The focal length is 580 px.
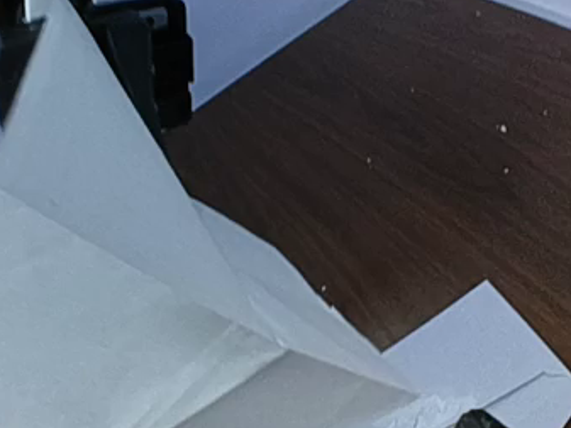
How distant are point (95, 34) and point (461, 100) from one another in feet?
1.47

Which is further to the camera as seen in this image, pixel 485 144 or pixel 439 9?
pixel 439 9

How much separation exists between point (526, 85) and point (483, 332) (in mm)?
285

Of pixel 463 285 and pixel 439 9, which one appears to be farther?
pixel 439 9

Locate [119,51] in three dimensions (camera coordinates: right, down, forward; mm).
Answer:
(-71, -70, 233)

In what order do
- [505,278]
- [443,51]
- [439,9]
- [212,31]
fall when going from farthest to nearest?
1. [212,31]
2. [439,9]
3. [443,51]
4. [505,278]

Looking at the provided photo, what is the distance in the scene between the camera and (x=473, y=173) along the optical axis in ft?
1.72

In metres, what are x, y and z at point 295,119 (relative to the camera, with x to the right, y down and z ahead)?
(0.012, -0.112, 0.675)

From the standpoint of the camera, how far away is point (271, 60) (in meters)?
0.78

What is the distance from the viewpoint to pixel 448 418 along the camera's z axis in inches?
15.34

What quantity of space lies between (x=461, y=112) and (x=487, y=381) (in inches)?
11.55

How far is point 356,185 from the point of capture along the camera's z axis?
1.873 feet

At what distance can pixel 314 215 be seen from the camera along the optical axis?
1.861ft

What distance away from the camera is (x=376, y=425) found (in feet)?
1.34

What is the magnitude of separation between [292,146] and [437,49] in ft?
0.70

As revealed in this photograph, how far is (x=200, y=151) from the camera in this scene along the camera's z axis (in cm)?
70.0

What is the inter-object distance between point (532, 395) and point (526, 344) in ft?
0.14

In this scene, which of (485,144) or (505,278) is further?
(485,144)

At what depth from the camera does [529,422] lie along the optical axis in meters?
0.36

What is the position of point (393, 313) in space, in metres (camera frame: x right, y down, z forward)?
(0.090, 0.083, 0.467)

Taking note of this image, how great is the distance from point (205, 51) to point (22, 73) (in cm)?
58.3

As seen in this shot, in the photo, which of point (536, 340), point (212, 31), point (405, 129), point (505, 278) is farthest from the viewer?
point (212, 31)

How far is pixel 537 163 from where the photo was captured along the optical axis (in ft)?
1.65
